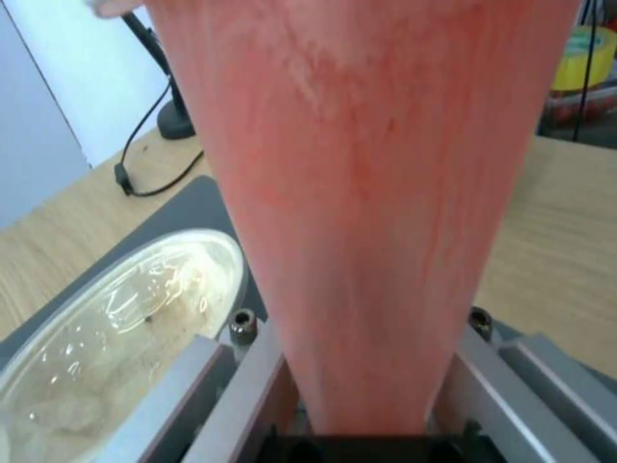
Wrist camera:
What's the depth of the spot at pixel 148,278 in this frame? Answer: Around 31 cm
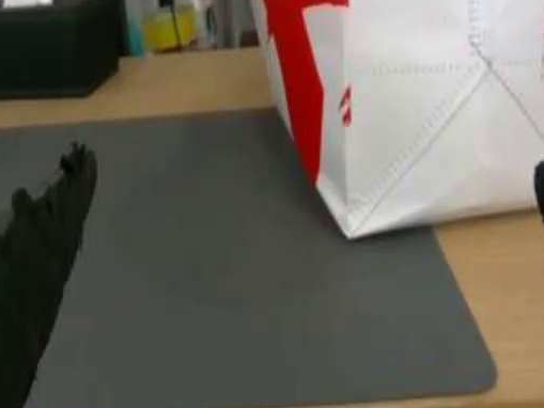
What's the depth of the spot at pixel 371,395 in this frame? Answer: Around 30 cm
